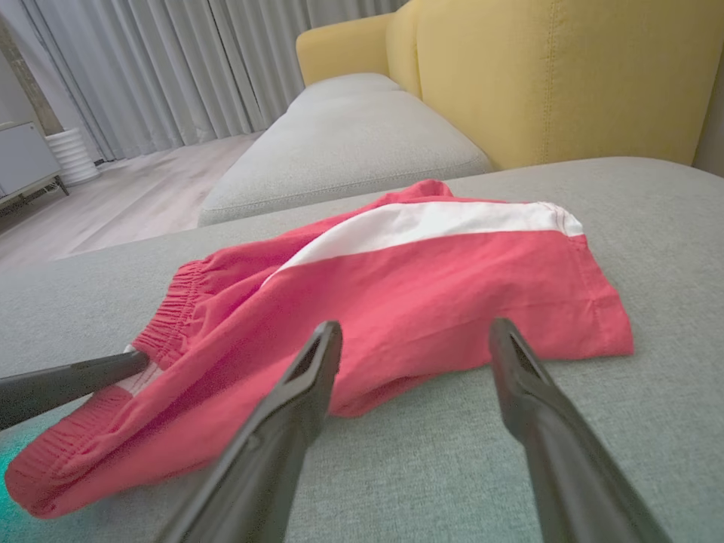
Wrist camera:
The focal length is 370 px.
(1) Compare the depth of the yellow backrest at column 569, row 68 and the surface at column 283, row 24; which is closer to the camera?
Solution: The yellow backrest at column 569, row 68
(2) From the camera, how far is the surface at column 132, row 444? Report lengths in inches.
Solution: 7.1 in
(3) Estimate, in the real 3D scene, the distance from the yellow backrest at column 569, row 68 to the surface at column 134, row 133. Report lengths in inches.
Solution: 158.4 in
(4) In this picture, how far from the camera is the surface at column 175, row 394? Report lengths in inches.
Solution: 7.3 in
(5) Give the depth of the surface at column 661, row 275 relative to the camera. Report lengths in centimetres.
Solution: 22.1 cm
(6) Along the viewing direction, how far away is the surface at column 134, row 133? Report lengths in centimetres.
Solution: 366.8 cm
